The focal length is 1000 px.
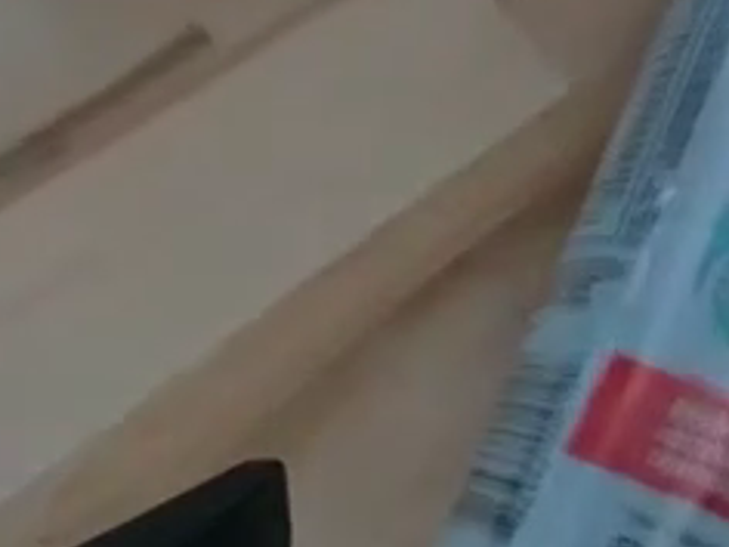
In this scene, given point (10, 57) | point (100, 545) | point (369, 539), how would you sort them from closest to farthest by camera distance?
point (100, 545) → point (369, 539) → point (10, 57)

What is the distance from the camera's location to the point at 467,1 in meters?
0.212

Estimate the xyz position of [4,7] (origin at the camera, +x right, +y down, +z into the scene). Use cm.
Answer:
(-6.7, -5.0, 21.4)

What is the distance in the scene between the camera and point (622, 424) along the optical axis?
139 mm

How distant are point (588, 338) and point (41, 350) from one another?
106mm

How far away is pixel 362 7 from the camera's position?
21.2 centimetres

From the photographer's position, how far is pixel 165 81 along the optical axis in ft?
0.689

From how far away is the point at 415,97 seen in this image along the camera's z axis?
20.8 centimetres

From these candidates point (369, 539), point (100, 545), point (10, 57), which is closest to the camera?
point (100, 545)

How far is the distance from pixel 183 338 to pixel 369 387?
0.036m

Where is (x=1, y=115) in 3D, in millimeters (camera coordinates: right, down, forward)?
(-67, -29, 209)

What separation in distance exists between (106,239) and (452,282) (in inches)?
2.59

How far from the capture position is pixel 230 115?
20.8 centimetres

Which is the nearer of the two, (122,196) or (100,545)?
(100,545)

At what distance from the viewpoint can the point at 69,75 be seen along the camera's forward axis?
21.1 centimetres

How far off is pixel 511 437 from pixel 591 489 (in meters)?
0.018

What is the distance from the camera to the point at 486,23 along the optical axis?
21.1 centimetres

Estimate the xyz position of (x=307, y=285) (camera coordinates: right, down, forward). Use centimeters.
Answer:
(-1.0, 0.3, 20.1)

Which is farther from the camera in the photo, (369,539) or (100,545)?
(369,539)

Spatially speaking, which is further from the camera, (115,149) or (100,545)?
(115,149)

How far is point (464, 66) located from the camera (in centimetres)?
20.9

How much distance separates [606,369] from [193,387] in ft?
0.284

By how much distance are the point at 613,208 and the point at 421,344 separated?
0.056m
